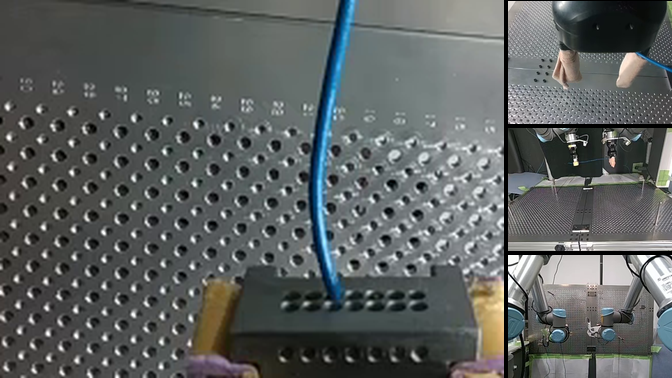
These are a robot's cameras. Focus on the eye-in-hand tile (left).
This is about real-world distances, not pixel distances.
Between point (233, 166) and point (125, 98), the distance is 81 mm.
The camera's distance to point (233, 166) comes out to 465 mm.
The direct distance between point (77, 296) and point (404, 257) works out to 230 mm.
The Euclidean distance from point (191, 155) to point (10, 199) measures 126 mm.
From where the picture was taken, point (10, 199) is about 490 mm away.
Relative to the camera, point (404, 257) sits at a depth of 469 mm.
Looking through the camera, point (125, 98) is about 461 mm away.
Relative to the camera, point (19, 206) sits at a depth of 491 mm.
